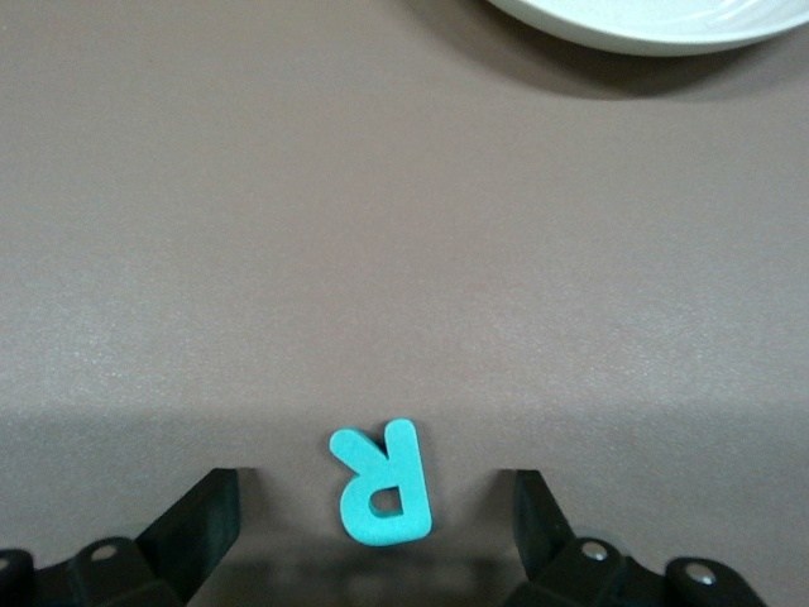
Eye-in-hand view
How far must the arm move sideways so the gripper is aligned with the small blue letter? A rough figure will do.
Answer:
7 mm right
